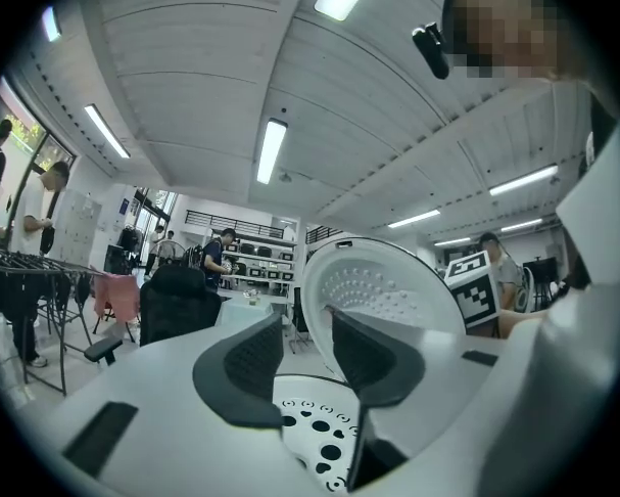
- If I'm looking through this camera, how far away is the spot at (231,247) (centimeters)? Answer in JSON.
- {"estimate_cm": 277.3}
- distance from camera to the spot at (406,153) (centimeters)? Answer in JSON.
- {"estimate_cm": 164.4}
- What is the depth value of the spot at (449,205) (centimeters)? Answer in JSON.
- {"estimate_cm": 261.5}
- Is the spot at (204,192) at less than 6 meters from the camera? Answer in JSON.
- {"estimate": true}
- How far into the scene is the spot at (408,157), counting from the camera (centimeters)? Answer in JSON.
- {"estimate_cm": 163.9}
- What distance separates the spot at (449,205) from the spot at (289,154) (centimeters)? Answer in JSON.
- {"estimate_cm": 344.2}
